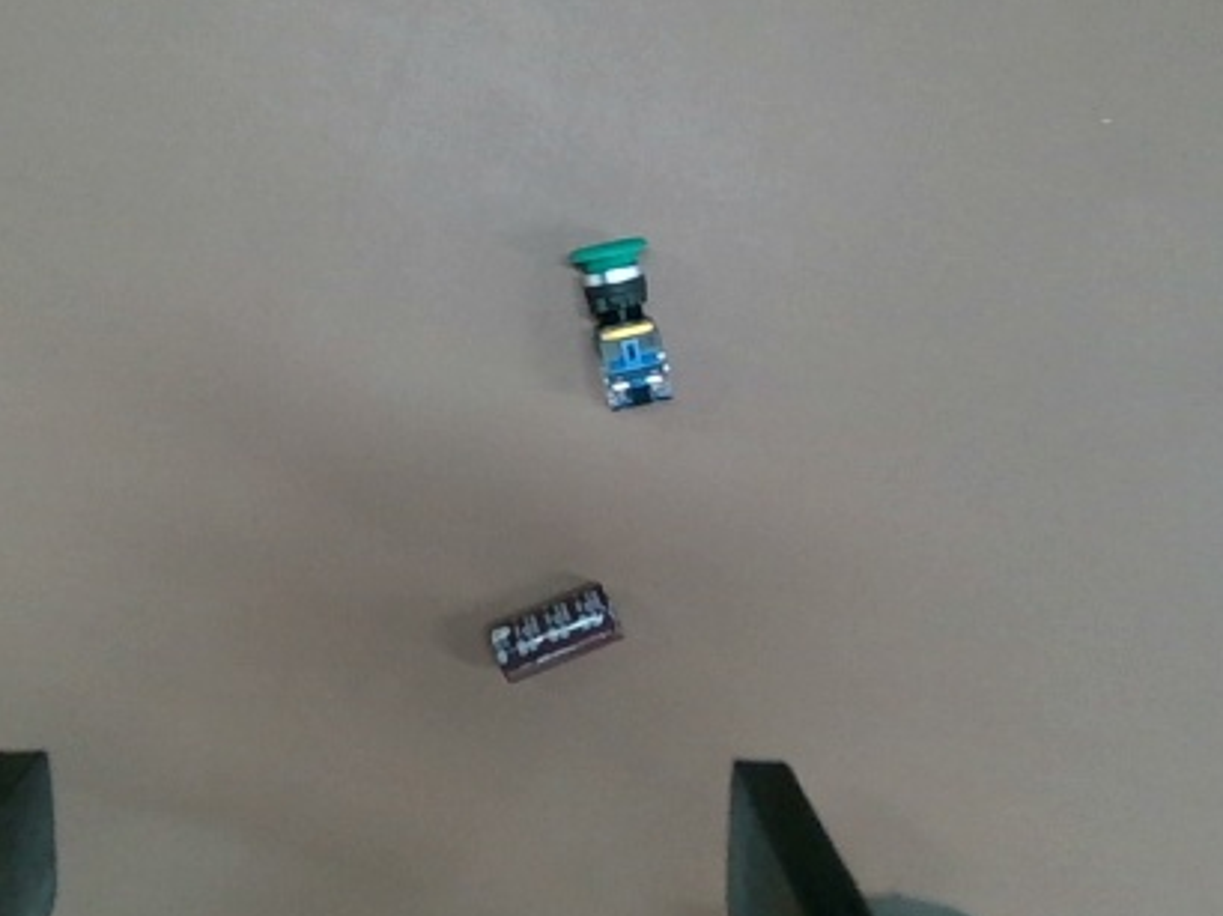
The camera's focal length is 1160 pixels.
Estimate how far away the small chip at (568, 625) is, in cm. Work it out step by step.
Actual size ≈ 6.0 cm
Edges: (497, 655), (610, 608)
Size in pixels = sqrt((610 - 497)^2 + (655 - 608)^2) = 122 px
Depth = focal length * actual size / size in pixels = 1160 * 6.0 / 122 = 57.0 cm
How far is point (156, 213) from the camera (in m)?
0.572
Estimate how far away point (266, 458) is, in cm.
58.4
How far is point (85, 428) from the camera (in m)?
0.584
